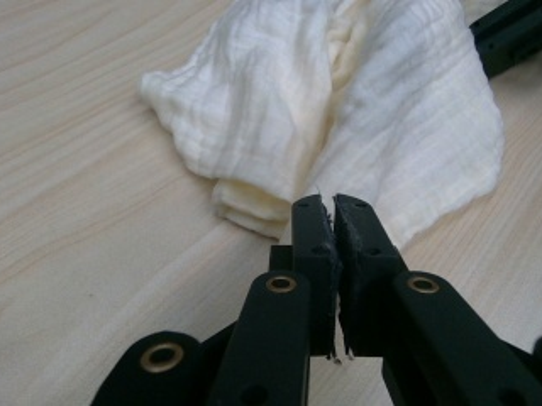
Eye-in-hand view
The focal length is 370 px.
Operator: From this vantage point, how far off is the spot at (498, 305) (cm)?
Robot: About 14.3 centimetres from the camera.
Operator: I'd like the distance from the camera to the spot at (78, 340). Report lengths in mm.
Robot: Depth: 131 millimetres.
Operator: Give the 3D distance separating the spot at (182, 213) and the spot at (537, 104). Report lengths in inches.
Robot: About 8.1 inches, straight-line.
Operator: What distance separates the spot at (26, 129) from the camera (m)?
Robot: Roughly 0.174 metres.
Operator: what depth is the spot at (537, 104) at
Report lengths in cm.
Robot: Depth: 20.1 centimetres.
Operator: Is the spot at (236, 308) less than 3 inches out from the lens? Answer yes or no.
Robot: No
